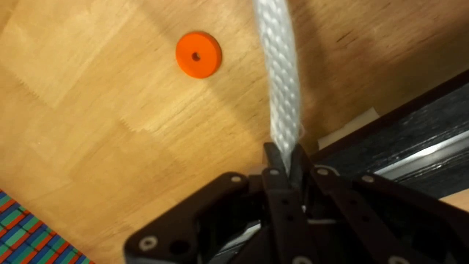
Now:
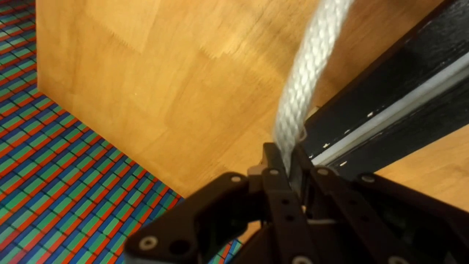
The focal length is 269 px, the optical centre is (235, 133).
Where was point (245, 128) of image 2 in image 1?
[156, 195]
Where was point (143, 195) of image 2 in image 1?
[28, 234]
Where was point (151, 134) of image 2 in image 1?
[50, 184]
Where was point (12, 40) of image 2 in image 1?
out of view
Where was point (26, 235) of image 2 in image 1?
out of view
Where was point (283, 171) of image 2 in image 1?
on the gripper
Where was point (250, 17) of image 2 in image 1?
[173, 107]
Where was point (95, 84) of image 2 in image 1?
out of view
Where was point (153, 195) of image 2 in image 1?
[41, 234]
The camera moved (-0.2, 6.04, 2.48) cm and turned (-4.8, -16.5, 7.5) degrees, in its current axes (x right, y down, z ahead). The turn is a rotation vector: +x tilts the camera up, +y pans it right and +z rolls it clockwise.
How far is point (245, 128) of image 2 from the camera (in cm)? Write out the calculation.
In image 1: (156, 195)
Lens distortion: small
With the camera's turn undone = (156, 195) rotated by (4.8, 16.5, -7.5) degrees = (243, 174)
Parallax in y = 174 − 128 = 46 px
Pixels from centre = 174 − 133 = 41 px
Depth = (focal length × move down − pixels from centre × move ahead) ÷ parallax = (269 × 6.04 − 41 × 2.48) ÷ 46 = (1624.76 − 101.68) ÷ 46 = 1523.08 ÷ 46 = 33.1 cm
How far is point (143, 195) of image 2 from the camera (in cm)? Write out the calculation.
In image 1: (28, 234)
Lens distortion: small
With the camera's turn undone = (28, 234) rotated by (4.8, 16.5, -7.5) degrees = (145, 214)
Parallax in y = 214 − 195 = 19 px
Pixels from centre = 214 − 133 = 81 px
Depth = (focal length × move down − pixels from centre × move ahead) ÷ parallax = (269 × 6.04 − 81 × 2.48) ÷ 19 = (1624.76 − 200.88) ÷ 19 = 1423.88 ÷ 19 = 74.9 cm
